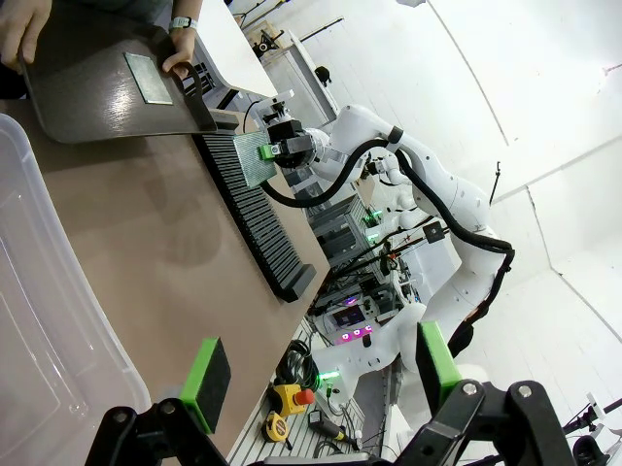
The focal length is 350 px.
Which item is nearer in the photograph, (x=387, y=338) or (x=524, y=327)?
(x=387, y=338)

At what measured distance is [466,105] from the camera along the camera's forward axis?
374.2 centimetres

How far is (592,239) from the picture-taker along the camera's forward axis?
3.715 meters

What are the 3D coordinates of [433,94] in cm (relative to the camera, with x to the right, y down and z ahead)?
(146.9, -172.6, 380.5)

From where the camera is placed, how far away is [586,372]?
2.225 metres

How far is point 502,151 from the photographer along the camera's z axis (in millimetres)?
3804

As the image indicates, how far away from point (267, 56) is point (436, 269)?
251.7 cm

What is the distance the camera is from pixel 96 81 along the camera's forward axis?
0.452 m

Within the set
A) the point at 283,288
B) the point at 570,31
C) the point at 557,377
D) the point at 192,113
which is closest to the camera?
the point at 192,113

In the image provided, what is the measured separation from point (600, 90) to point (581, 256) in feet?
7.265

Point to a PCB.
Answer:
(248, 165)

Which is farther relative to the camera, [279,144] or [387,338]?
[387,338]

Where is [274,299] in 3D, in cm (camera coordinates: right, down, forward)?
(-8.2, 13.6, 77.6)

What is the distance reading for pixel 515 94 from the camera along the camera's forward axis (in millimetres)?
3509

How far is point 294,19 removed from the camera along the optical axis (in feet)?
12.733

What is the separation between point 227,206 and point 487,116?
13.127ft

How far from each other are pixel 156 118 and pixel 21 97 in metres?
0.253

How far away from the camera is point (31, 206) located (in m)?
0.260
